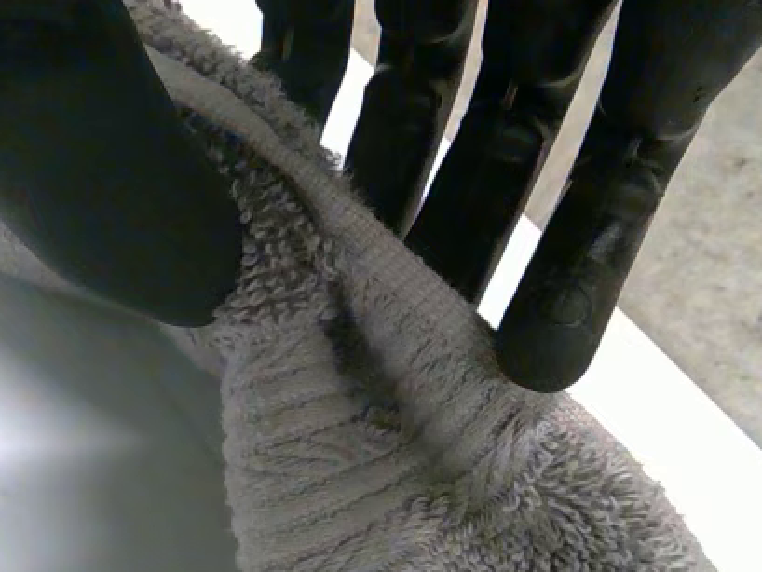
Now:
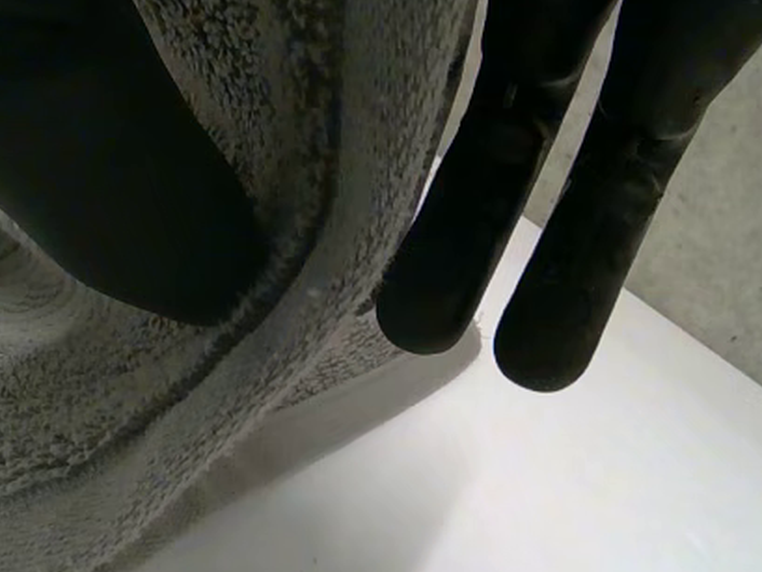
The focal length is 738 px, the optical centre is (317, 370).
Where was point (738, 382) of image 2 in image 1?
out of view
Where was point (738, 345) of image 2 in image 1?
out of view
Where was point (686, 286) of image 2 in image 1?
out of view
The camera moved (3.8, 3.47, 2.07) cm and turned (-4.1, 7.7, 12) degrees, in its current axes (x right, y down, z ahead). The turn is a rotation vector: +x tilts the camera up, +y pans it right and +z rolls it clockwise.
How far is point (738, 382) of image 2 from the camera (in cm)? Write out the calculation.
Match in image 1: out of view, so can't triangulate
Estimated depth: about 57.9 cm
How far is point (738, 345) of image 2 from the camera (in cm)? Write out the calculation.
Match in image 1: out of view, so can't triangulate
Estimated depth: about 61.0 cm
